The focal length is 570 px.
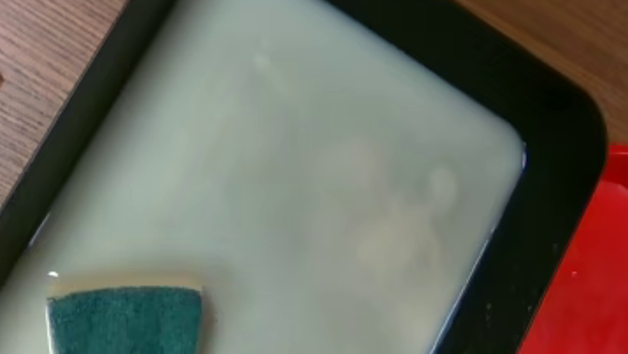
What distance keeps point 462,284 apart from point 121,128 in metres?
0.161

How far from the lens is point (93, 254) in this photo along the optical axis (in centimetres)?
21.3

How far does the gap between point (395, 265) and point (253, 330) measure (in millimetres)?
68

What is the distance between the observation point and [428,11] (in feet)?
0.766

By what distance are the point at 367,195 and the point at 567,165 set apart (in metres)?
0.083

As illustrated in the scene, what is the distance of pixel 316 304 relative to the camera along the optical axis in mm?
238

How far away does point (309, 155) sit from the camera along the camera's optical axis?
244 millimetres

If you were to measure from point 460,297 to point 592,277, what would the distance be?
6.9 cm

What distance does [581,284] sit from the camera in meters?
0.278

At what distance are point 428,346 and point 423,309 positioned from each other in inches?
0.63

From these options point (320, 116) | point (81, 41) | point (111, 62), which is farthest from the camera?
point (320, 116)

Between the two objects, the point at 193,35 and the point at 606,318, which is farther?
the point at 606,318

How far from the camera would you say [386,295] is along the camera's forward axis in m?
0.248

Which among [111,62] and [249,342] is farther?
[249,342]

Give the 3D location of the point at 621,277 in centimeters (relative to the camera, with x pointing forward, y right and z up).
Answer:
(28.5, 14.4, -4.8)

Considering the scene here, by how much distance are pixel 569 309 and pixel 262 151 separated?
16.0 cm

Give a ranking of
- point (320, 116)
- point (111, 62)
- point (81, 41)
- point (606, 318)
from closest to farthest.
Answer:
point (111, 62) → point (81, 41) → point (320, 116) → point (606, 318)

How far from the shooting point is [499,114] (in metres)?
0.270

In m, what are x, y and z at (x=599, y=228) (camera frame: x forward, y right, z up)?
(0.283, 0.132, -0.025)

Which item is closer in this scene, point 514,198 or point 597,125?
point 597,125

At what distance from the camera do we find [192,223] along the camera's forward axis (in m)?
0.226

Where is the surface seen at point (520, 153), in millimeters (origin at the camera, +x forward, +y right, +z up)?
(273, 92, 10)

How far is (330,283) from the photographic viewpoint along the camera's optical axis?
0.241m
